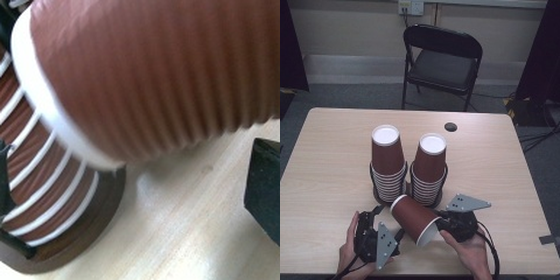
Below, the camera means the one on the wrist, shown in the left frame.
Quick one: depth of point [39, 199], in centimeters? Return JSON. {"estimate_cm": 16.3}
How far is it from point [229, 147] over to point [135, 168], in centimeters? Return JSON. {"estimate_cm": 5.9}
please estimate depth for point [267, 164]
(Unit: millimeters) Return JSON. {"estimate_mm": 92}
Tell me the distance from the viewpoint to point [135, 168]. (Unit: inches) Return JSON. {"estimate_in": 8.2}
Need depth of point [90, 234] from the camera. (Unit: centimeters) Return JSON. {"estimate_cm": 17.8}
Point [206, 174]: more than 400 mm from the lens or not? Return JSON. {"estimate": false}
